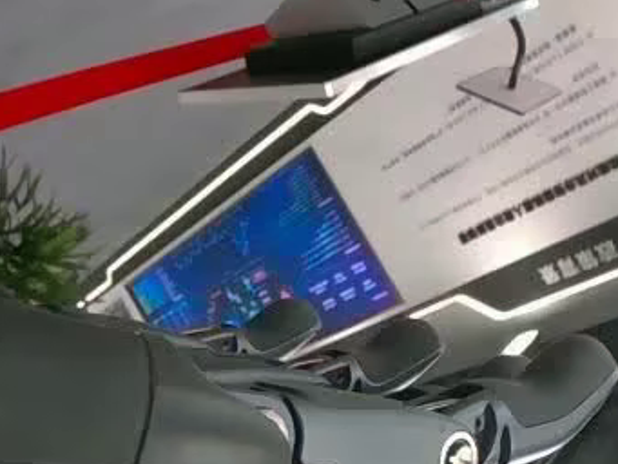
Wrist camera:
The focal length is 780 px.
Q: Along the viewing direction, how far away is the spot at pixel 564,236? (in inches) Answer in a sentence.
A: The spot at pixel 564,236 appears at a camera distance of 168.7 in.
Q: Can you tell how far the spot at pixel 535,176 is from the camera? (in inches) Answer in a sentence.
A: From the lens, the spot at pixel 535,176 is about 170.1 in away.
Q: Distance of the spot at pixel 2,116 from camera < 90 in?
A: yes
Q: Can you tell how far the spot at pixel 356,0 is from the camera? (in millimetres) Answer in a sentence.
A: Measured from the camera, the spot at pixel 356,0 is 962 mm away.
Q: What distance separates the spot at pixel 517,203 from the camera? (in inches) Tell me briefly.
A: The spot at pixel 517,203 sits 174.0 in from the camera.
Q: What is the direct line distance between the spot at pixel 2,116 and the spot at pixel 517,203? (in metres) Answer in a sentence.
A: As the crow flies, the spot at pixel 2,116 to the spot at pixel 517,203 is 3.860 m.
